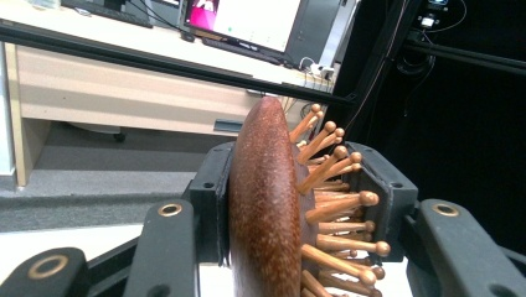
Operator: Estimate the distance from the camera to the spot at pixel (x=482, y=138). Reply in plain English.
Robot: In this image, the depth of the spot at pixel (x=482, y=138) is roughly 1.00 meters.
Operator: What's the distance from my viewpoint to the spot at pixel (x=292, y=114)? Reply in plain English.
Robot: Along the camera's viewing axis, the spot at pixel (x=292, y=114) is 1.56 meters out.
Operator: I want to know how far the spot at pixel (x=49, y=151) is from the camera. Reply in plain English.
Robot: The spot at pixel (x=49, y=151) is at a depth of 1.38 meters.
